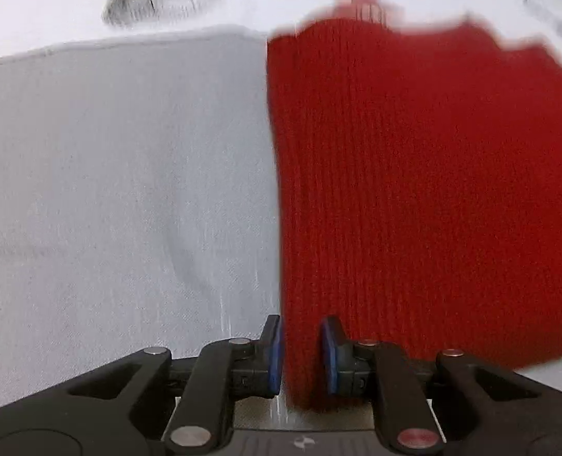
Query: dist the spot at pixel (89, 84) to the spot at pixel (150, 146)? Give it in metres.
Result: 0.093
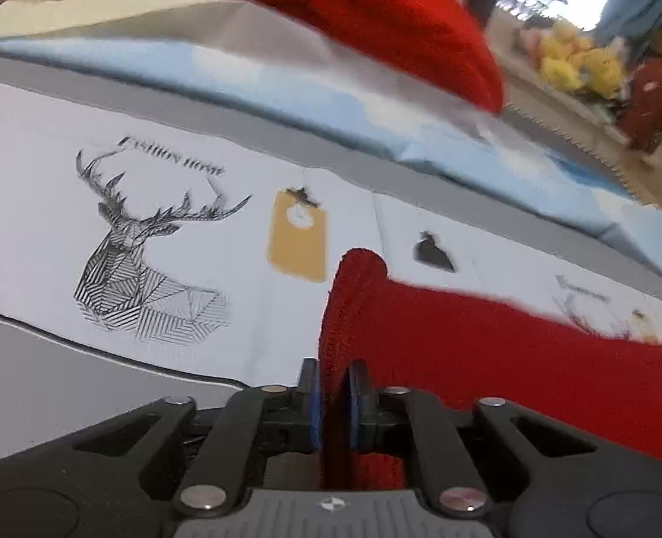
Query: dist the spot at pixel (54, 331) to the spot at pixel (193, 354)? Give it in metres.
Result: 0.103
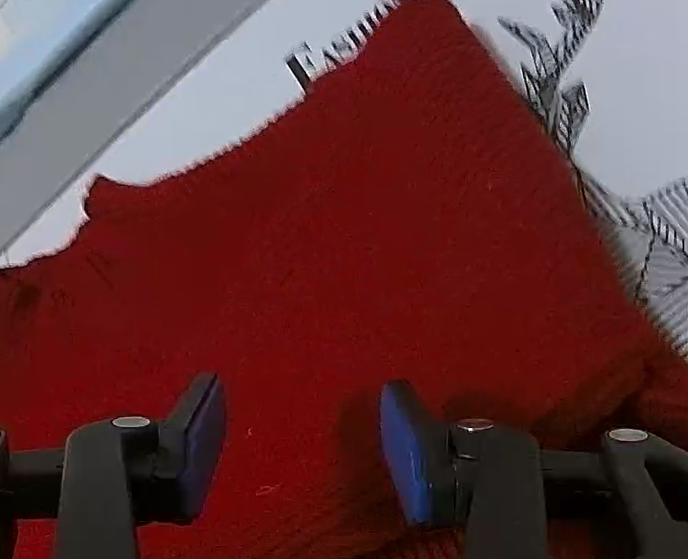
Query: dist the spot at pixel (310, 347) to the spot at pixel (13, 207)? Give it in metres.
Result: 0.296
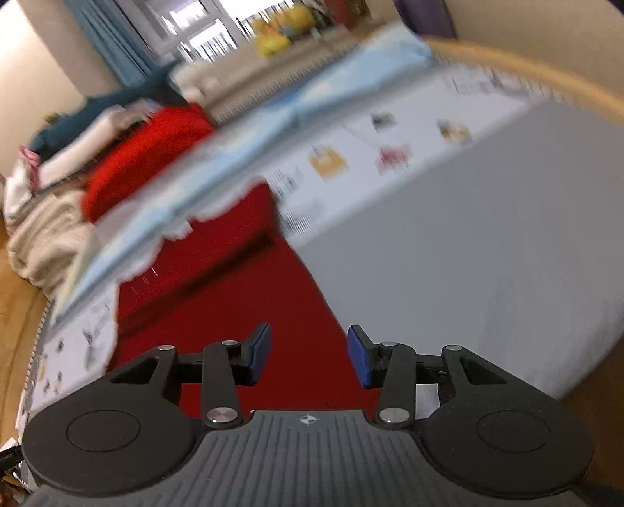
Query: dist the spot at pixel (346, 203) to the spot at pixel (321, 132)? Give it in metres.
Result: 0.316
